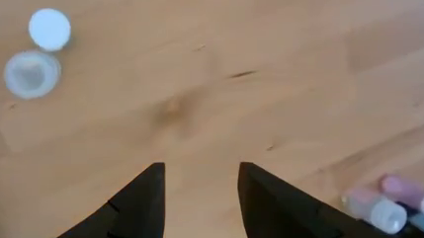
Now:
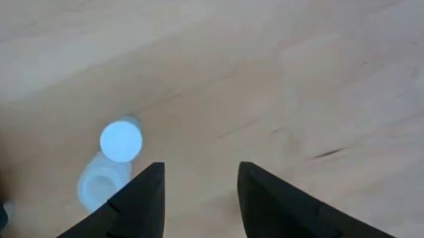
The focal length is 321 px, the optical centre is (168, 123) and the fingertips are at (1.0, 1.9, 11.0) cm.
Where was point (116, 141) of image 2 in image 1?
[45, 28]
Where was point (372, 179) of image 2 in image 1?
[276, 100]
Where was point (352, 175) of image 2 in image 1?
[261, 95]
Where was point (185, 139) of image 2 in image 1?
[114, 48]
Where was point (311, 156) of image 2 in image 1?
[228, 75]
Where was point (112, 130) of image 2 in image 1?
[41, 17]
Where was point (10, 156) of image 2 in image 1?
out of view
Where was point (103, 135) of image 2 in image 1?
[31, 21]
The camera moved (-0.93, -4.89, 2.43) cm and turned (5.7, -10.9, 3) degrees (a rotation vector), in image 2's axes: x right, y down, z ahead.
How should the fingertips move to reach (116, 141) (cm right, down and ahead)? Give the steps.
Same point in image 1: (45, 28)
Lens distortion: small
With the camera's turn undone = (45, 28) rotated by (-5.7, 10.9, -3) degrees = (109, 70)
Parallax in y = 70 - 141 = -71 px
Pixels from centre = 70 - 123 = -53 px
Depth = (focal length * move down - pixels from centre * move ahead) / parallax = (321 * (-4.89) - (-53) * 2.43) / (-71) = (-1569.69 - (-128.79)) / (-71) = -1440.9 / (-71) = 20.3 cm
Right of the camera = (x - centre x) * depth / focal length = (116 - 168) * 20.3 / 321 = -3.3 cm
Down from the camera = (y - centre y) * depth / focal length = (141 - 123) * 20.3 / 321 = 1.1 cm
From the fingertips = (right, down, depth) - fingertips = (-3.3, 1.1, 20.3) - (1.0, 1.9, 11.0) = (-4.3, -0.8, 9.3) cm
Between the fingers? no
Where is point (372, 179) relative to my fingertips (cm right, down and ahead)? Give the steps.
Same point in image 1: (276, 100)
Lens distortion: small
With the camera's turn undone = (276, 100) rotated by (-5.7, 10.9, -3) degrees = (348, 124)
Parallax in y = 124 - 179 = -55 px
Pixels from centre = 124 - 123 = 1 px
Depth = (focal length * move down - pixels from centre * move ahead) / parallax = (321 * (-4.89) - 1 * 2.43) / (-55) = (-1569.69 - 2.43) / (-55) = -1572.12 / (-55) = 28.6 cm
Right of the camera: about 18.4 cm
Down from the camera: about 5.0 cm
From the fingertips = (right, down, depth) - fingertips = (18.4, 5.0, 28.6) - (1.0, 1.9, 11.0) = (17.4, 3.1, 17.6) cm
Between the fingers? no
